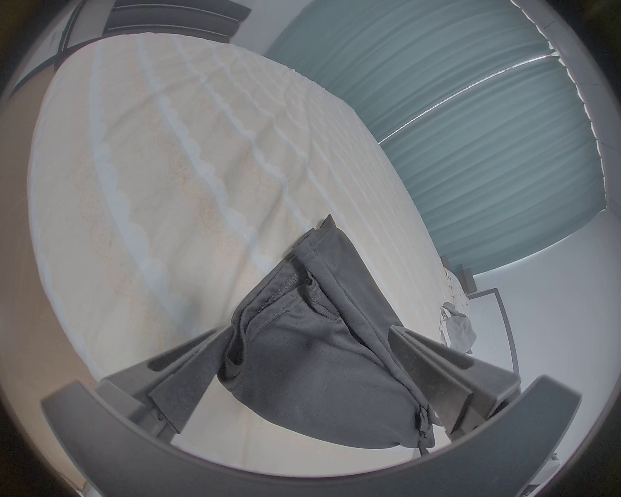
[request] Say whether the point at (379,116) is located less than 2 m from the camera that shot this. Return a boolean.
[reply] True
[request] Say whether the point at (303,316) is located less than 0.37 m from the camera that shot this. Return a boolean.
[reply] True
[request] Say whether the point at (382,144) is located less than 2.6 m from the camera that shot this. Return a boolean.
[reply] True
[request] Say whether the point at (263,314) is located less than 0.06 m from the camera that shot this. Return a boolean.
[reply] False
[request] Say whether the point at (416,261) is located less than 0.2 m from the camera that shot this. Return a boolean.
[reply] False
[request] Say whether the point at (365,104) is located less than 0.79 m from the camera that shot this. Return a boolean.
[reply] False
